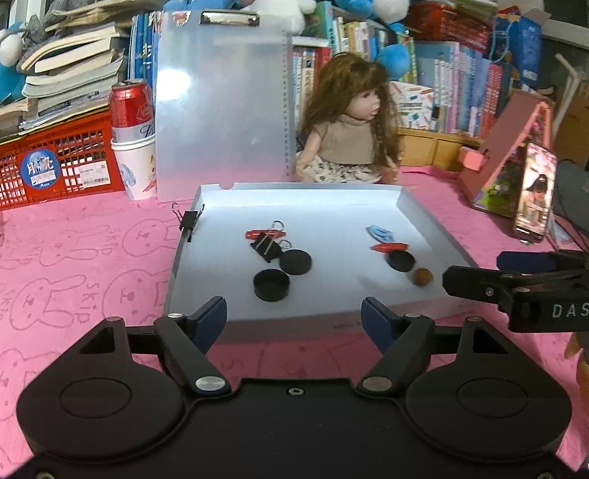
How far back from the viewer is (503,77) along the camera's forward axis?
51.0 centimetres

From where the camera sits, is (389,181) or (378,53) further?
(378,53)

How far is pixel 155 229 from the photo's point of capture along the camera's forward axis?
33.4cm

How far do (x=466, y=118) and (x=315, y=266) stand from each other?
61.2 centimetres

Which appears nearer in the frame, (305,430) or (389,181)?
(305,430)

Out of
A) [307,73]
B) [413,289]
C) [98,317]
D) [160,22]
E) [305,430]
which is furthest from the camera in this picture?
[307,73]

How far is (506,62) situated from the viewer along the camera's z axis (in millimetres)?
491

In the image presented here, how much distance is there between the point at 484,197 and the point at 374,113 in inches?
10.09

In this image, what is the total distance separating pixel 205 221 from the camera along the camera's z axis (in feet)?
1.126

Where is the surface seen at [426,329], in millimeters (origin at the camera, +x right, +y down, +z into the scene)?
(45, 31, 85)

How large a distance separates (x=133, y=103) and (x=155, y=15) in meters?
0.169

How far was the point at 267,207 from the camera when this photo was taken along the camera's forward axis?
38.5cm

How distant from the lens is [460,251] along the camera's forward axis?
0.937 ft

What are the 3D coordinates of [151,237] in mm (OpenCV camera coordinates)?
(-176, -2, 320)

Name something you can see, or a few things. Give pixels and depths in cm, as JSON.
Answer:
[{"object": "brown disc", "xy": [422, 276], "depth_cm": 27.6}, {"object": "blue clip", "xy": [380, 232], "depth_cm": 34.6}, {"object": "binder clip", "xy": [265, 243], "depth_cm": 30.5}, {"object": "white tray", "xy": [423, 220], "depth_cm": 35.8}]

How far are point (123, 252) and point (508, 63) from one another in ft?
3.087

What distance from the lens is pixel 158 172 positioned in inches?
14.90

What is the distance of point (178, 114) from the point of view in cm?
37.5
